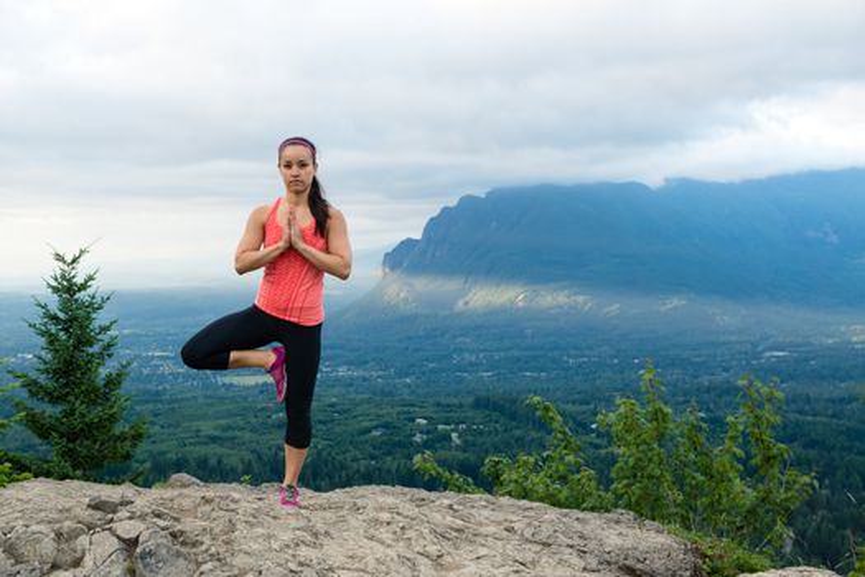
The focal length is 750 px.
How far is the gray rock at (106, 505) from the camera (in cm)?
701.2
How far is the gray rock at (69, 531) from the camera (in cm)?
654.3
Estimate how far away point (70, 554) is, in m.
6.363
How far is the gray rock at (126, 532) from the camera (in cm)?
650.8
